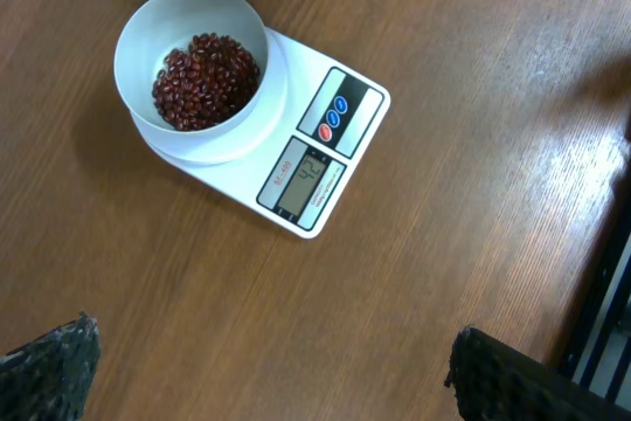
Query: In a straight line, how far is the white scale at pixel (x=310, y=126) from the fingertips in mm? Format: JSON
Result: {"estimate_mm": 267}
